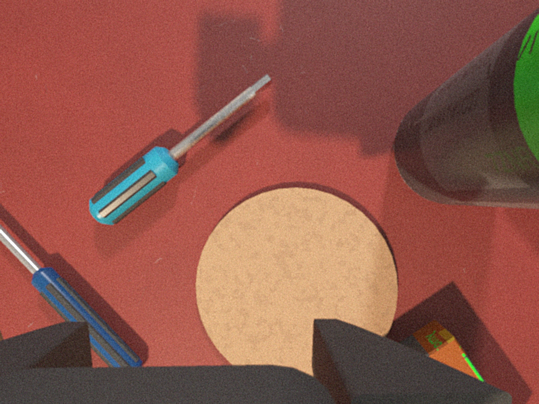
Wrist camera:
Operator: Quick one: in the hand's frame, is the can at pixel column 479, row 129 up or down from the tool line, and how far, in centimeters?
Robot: 5.9 up
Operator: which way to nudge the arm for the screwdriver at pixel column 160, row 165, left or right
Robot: left
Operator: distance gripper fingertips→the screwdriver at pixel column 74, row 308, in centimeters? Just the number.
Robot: 11.4
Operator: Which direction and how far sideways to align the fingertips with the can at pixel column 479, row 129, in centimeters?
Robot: 7.2 to the right
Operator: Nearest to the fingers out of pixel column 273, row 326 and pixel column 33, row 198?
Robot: pixel column 273, row 326
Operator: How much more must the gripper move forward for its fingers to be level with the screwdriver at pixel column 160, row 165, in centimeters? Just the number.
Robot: 8.6
